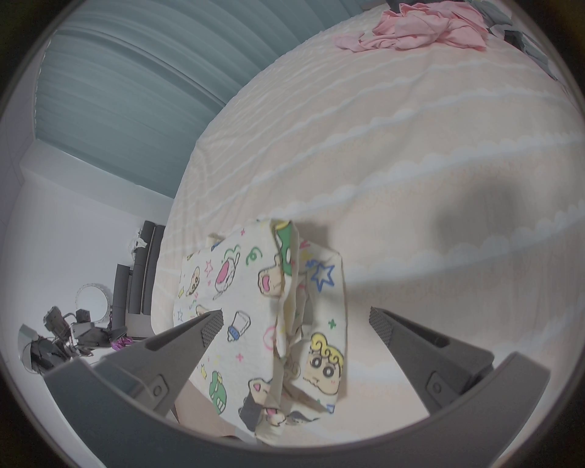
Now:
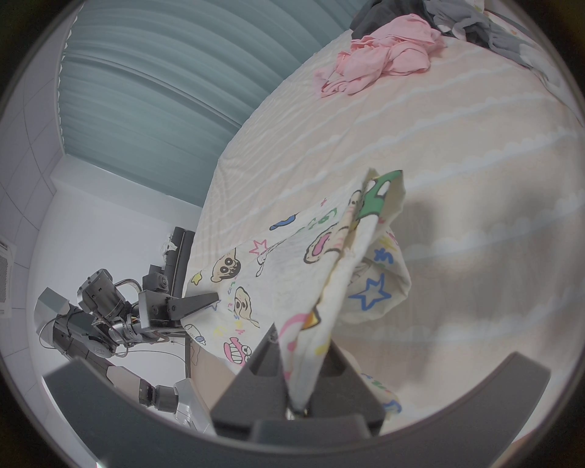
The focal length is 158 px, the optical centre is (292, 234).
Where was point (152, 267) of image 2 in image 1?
[119, 267]
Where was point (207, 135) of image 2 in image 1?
[187, 115]
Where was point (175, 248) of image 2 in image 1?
[144, 244]
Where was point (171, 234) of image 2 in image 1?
[140, 229]
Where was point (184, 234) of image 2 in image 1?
[154, 229]
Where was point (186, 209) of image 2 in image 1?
[158, 201]
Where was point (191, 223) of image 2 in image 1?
[162, 217]
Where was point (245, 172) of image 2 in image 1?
[238, 138]
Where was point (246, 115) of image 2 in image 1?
[233, 91]
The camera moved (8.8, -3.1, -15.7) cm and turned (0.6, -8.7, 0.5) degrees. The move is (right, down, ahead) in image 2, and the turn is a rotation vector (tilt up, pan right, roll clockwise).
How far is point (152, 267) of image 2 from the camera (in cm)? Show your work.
Same point in image 1: (119, 267)
Lens distortion: too large to triangulate
Depth by eye ≈ 170.8 cm
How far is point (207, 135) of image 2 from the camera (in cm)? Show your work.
Same point in image 1: (187, 115)
Lens distortion: too large to triangulate
Depth by eye ≈ 131.6 cm
